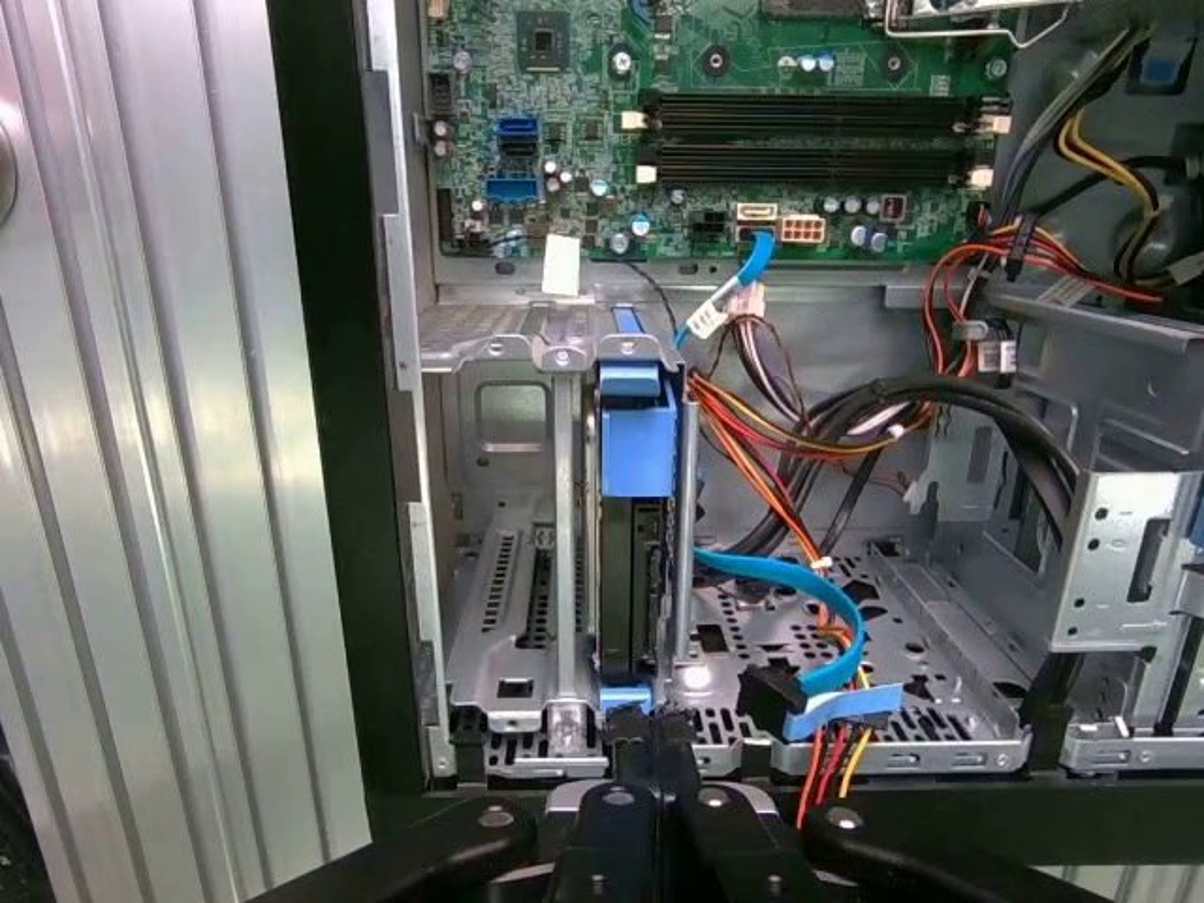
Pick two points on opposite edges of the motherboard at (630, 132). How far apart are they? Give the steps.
Actual span ≈ 23.4 cm
Endpoints: (429, 132), (999, 132)
Span in the image = 999 - 429 = 570 px
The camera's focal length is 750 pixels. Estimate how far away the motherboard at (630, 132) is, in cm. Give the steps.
Depth = focal length × actual span / span in the image = 750 × 23.4 / 570 = 30.8 cm
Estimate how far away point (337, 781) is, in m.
0.450
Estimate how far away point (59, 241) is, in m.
0.344
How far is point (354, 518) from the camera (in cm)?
20.1
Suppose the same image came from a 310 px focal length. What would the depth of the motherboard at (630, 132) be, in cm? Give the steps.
Depth = focal length × actual span / span in the image = 310 × 23.4 / 570 = 12.7 cm
